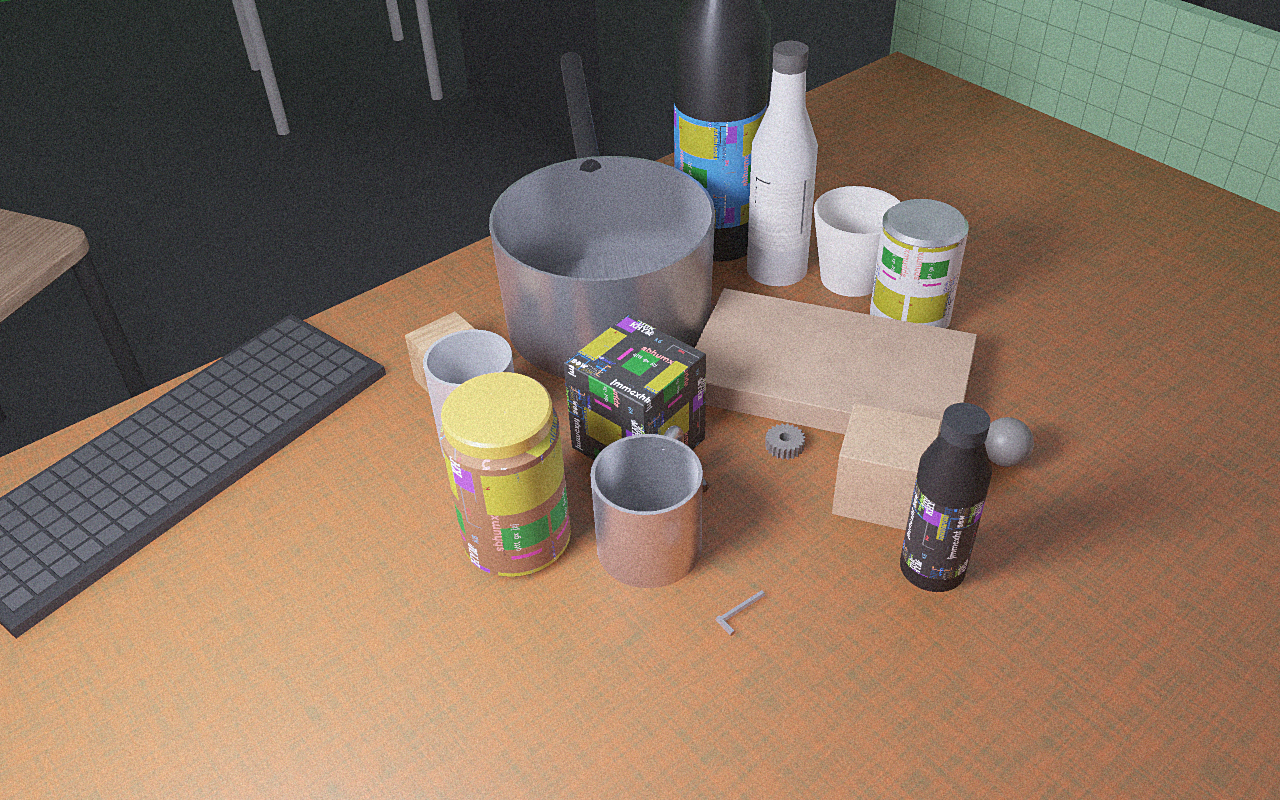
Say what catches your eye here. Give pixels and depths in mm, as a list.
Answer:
- bottle (783, 175): 1003 mm

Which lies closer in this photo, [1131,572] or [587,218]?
[1131,572]

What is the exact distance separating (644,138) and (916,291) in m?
1.693

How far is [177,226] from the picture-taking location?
235.9 centimetres

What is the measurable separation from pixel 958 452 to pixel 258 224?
1.964 meters

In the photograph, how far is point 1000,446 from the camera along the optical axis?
0.875 m

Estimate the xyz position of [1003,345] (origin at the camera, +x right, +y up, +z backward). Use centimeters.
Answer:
(33.1, 5.0, -101.0)

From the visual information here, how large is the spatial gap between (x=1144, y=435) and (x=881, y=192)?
32.7 centimetres

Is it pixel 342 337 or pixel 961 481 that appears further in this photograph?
pixel 342 337

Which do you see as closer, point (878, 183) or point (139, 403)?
point (139, 403)

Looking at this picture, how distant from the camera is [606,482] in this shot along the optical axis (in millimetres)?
830

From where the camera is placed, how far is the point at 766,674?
761 mm

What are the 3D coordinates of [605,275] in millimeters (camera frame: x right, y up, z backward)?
(-34, 124, -1102)

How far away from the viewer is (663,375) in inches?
33.48

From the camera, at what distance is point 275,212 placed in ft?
7.836

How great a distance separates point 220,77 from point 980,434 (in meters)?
2.666

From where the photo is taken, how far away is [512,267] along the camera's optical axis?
3.091 ft

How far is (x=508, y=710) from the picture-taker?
74.7 cm
